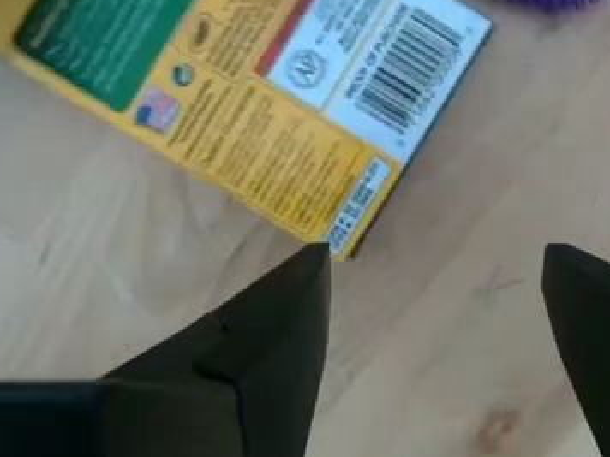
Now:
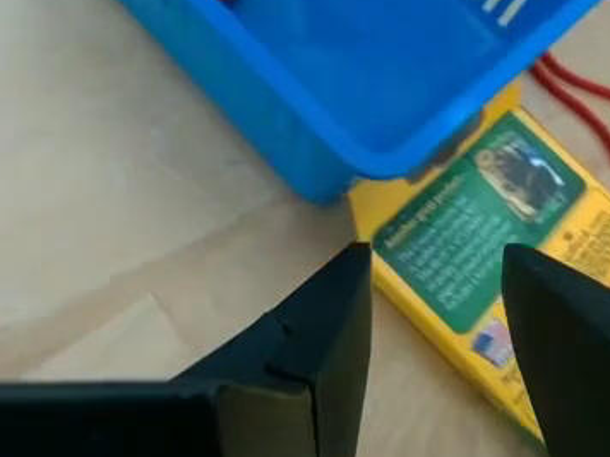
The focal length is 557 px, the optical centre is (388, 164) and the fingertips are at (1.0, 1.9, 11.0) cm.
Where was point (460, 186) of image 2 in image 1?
out of view
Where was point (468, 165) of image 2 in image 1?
out of view
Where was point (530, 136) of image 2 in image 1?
out of view
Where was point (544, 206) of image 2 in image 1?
out of view
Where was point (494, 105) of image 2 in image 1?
out of view
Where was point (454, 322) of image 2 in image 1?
[115, 102]
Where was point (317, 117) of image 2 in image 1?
out of view
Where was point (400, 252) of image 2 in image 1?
[46, 50]
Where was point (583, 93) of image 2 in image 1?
out of view
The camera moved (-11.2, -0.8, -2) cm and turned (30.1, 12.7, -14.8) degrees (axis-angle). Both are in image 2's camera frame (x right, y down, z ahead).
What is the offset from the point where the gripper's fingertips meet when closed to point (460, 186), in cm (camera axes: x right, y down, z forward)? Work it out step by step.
In image 1: out of view, so can't triangulate
Depth by eye ≈ 14.7 cm
Right of the camera = (x - centre x) · depth / focal length = (460 - 388) · 14.7 / 557 = 1.9 cm
Down from the camera = (y - centre y) · depth / focal length = (186 - 164) · 14.7 / 557 = 0.6 cm
From the fingertips = (right, down, depth) - fingertips = (1.9, 0.6, 14.7) - (1.0, 1.9, 11.0) = (0.9, -1.3, 3.7) cm
Would the fingertips close on that exact spot? no
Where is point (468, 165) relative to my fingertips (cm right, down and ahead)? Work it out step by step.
In image 1: out of view, so can't triangulate
Depth by eye ≈ 15.1 cm
Right of the camera = (x - centre x) · depth / focal length = (468 - 388) · 15.1 / 557 = 2.2 cm
Down from the camera = (y - centre y) · depth / focal length = (165 - 164) · 15.1 / 557 = 0.0 cm
From the fingertips = (right, down, depth) - fingertips = (2.2, 0.0, 15.1) - (1.0, 1.9, 11.0) = (1.2, -1.9, 4.1) cm
Would the fingertips close on that exact spot? no
